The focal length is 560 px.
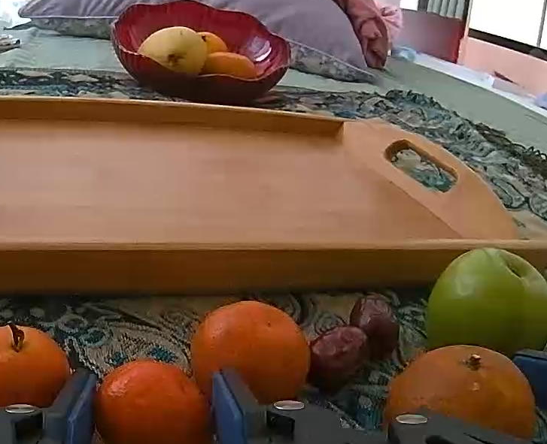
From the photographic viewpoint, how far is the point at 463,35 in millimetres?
1836

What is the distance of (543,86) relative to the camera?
1.467 m

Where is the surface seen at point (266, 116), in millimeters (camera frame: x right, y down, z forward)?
(-4, -90, 473)

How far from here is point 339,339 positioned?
0.202 metres

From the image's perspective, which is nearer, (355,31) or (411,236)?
(411,236)

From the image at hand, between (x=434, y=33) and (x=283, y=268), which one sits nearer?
(x=283, y=268)

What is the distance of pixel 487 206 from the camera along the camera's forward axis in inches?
13.66

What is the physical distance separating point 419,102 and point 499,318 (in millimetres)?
633

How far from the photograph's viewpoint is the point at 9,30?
1.017 meters

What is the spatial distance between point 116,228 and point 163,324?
7.2 centimetres

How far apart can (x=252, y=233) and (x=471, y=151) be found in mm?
404

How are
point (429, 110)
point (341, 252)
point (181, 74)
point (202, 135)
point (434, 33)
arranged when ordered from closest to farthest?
point (341, 252)
point (202, 135)
point (181, 74)
point (429, 110)
point (434, 33)

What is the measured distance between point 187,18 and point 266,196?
0.442m

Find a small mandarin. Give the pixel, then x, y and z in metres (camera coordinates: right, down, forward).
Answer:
(153, 418), at (-0.028, 0.047, 0.127)

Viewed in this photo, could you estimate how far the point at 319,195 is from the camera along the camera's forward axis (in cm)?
35.9

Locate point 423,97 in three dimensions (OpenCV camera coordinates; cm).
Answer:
(22.4, -18.1, 79.1)

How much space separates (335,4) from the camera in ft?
3.539

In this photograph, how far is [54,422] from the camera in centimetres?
9.6
